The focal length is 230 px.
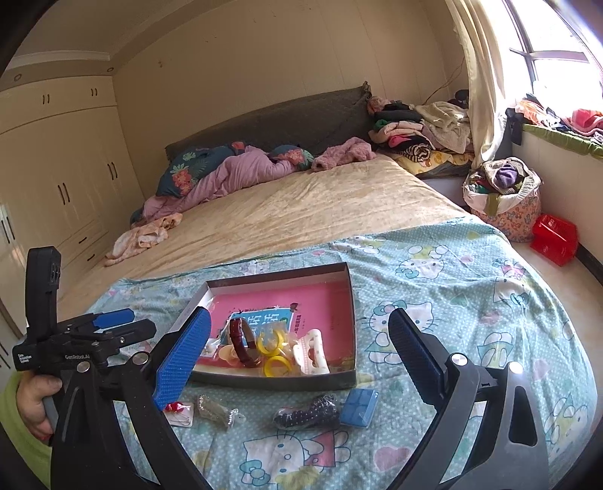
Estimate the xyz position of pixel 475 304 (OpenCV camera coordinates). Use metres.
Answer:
(0.269, 0.087, 0.271)

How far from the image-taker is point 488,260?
325mm

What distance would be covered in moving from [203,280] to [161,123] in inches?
101.93

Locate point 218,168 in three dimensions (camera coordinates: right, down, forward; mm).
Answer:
(-576, -565, 1521)

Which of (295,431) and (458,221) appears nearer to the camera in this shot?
(295,431)

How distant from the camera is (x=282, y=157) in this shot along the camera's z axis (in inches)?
61.22

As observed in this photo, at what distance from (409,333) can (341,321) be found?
0.840 ft

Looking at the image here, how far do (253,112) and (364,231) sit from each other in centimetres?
198.4

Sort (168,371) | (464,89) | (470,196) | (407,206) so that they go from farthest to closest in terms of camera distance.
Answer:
(464,89) → (470,196) → (407,206) → (168,371)

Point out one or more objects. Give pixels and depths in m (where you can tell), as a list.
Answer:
- brown watch (241, 341): 0.268 m
- red box (554, 239)
- shallow box (348, 297)
- blue case (359, 406): 0.192 m
- dark bead bag (307, 412): 0.200 m

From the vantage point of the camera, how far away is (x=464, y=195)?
119.9 centimetres

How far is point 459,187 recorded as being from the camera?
51.97 inches

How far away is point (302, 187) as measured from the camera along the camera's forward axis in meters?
1.158

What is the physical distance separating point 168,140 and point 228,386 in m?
2.805

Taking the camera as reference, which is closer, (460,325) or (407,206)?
(460,325)

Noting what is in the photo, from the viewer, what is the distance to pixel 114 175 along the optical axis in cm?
203.1

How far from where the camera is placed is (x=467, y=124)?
115.3 cm

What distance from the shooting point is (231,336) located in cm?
26.8
